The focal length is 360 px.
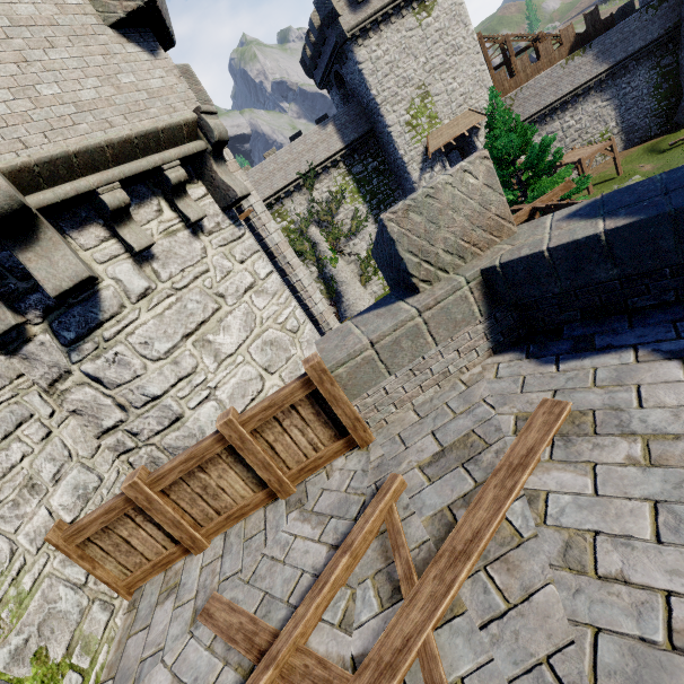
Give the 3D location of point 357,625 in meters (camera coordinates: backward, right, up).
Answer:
(-2.60, 0.11, -2.05)

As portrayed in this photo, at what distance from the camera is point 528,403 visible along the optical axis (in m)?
3.43

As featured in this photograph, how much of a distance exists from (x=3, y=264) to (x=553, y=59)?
43516 mm

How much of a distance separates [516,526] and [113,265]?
17.7 feet

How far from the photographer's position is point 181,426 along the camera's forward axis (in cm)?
534

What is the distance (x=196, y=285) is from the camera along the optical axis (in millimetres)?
5669

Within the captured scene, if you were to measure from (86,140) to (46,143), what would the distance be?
0.44 metres

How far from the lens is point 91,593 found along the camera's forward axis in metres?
3.81

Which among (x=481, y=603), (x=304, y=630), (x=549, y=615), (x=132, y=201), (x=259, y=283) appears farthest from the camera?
(x=259, y=283)

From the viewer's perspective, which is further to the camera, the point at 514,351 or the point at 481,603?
the point at 514,351

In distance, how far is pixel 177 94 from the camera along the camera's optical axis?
17.9 feet

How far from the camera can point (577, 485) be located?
260 cm

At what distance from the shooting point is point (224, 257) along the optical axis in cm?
613

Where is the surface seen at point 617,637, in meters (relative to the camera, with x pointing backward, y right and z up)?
(-1.87, 1.41, -1.51)

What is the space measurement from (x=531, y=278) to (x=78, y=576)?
570 cm

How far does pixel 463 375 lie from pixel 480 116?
113 ft

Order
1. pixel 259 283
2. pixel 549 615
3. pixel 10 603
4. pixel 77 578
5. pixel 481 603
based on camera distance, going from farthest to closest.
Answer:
1. pixel 259 283
2. pixel 77 578
3. pixel 10 603
4. pixel 481 603
5. pixel 549 615

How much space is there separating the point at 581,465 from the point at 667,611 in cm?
96

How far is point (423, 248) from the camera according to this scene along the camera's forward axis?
4.02 m

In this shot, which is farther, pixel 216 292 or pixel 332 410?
pixel 216 292

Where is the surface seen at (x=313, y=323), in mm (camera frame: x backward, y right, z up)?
(-9201, -743, 473)

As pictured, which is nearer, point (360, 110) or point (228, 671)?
point (228, 671)

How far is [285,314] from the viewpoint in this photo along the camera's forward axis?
6.92 metres
